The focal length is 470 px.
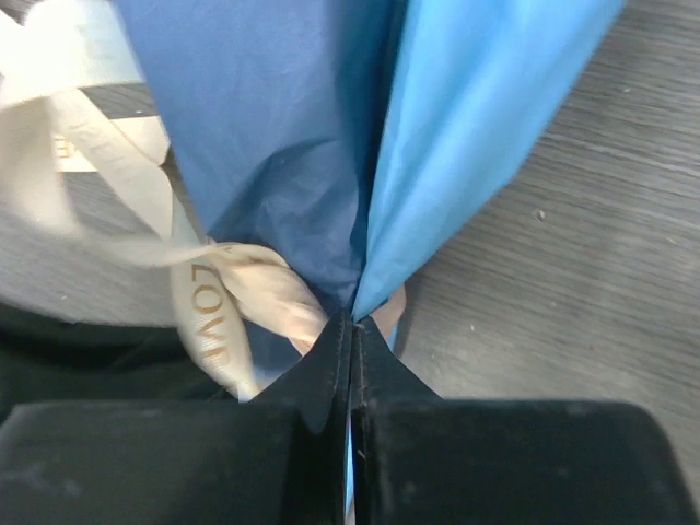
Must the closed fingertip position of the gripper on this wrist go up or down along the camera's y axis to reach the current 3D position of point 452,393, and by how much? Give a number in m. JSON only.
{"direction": "down", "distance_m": 0.036}

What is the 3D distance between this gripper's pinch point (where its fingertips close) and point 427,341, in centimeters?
6.2

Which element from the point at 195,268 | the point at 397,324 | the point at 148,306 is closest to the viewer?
the point at 195,268

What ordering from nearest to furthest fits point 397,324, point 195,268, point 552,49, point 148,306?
point 552,49 → point 195,268 → point 397,324 → point 148,306

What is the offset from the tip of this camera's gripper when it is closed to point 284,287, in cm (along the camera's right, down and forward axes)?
(-2.0, -1.2, 0.0)

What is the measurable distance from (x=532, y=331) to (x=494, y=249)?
0.118 feet

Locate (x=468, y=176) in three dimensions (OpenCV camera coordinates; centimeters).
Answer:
(2.9, -2.1, 11.6)

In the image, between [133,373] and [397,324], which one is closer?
[133,373]

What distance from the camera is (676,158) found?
0.157 metres

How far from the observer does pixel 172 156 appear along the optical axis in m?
0.227

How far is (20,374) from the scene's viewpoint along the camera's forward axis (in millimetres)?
115

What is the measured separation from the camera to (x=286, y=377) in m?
0.094

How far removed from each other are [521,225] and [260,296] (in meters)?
0.100

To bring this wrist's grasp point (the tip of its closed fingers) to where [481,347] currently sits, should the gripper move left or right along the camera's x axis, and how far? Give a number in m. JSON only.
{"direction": "right", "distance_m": 0.054}

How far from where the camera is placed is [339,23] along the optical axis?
10.0cm

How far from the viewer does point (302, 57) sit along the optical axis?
10.4cm

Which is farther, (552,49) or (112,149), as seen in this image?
(112,149)

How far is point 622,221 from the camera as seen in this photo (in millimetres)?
167

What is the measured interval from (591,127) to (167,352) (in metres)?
0.168

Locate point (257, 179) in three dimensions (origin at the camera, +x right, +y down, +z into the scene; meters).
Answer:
(-0.024, -0.022, 0.125)

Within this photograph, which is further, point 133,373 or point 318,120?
point 133,373

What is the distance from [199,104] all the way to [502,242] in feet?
0.392

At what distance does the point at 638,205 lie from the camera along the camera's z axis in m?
0.164

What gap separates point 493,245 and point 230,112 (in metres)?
0.112

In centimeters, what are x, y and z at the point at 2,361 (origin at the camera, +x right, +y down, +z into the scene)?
(-8.3, 2.4, 11.4)

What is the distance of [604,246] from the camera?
0.170 m

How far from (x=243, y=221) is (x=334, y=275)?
0.031 meters
